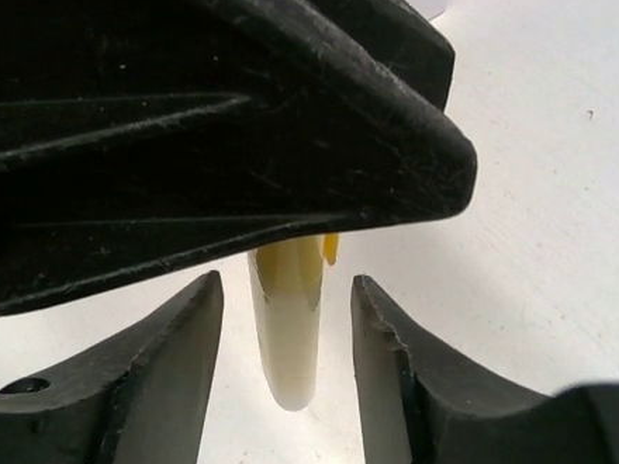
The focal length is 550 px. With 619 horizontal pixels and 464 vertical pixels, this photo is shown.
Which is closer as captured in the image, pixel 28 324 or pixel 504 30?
pixel 28 324

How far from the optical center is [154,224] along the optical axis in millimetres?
85

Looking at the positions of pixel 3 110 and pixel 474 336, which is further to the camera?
pixel 474 336

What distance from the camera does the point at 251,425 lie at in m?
0.354

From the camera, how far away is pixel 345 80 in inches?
2.70

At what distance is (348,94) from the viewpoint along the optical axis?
0.070 metres

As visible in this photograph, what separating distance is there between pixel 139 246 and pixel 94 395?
23 millimetres

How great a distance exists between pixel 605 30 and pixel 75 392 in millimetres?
545

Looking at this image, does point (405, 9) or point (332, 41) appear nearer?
point (332, 41)

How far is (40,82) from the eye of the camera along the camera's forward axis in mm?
68

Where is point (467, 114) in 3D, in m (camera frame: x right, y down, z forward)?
(0.131, -0.097, 0.455)

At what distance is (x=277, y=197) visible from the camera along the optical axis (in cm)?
8.3

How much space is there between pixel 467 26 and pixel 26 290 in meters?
0.504

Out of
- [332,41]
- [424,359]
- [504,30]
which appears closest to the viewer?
[332,41]

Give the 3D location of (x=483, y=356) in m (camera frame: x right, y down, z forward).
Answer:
(0.113, 0.081, 0.359)

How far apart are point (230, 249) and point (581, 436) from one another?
0.191 feet

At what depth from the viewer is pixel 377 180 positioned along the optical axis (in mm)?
81

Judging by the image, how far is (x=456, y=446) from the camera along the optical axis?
0.051 m

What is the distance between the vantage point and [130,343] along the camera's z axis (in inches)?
3.73

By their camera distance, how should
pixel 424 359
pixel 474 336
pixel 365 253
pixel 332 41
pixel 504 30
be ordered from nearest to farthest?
1. pixel 332 41
2. pixel 424 359
3. pixel 474 336
4. pixel 365 253
5. pixel 504 30

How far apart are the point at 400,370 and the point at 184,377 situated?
0.150ft

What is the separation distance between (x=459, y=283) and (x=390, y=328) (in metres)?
0.295

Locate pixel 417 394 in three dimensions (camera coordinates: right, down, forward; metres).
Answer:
(0.014, 0.022, 0.074)
